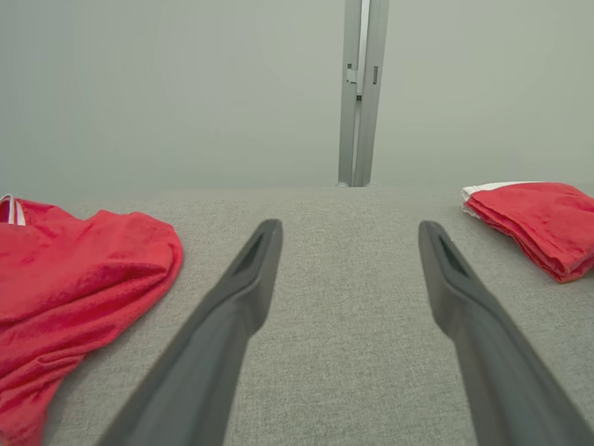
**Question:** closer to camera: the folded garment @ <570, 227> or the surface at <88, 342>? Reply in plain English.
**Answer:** The surface at <88, 342>, it seems.

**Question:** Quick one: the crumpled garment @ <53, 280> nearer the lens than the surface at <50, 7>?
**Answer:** yes

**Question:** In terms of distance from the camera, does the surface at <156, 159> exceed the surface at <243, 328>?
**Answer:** yes

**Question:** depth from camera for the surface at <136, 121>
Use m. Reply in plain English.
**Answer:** Roughly 0.721m from the viewpoint.

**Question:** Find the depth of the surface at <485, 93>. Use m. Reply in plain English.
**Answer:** It's about 0.700m away.

